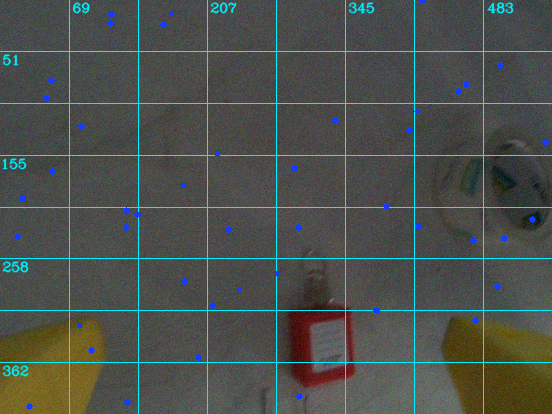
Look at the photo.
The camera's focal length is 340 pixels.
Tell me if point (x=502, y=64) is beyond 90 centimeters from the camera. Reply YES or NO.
NO.
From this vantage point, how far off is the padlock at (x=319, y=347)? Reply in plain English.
Roughly 21.6 centimeters.
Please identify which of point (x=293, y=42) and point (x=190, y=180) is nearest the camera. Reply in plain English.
Point (x=190, y=180) is closest.
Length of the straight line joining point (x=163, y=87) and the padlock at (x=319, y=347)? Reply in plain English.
roughly 19.7 centimeters
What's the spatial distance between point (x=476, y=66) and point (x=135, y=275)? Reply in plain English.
About 39.0 centimeters, straight-line.
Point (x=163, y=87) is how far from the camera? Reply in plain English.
The depth is 22.3 centimeters.
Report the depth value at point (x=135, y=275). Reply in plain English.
It's 19.9 centimeters away.
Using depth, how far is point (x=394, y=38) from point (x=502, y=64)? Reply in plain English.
15.9 centimeters
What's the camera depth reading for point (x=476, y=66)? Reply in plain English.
35.9 centimeters.
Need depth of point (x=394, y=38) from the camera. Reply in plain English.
Maybe 31.6 centimeters.
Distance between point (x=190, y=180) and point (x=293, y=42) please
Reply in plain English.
I'd say 14.3 centimeters.
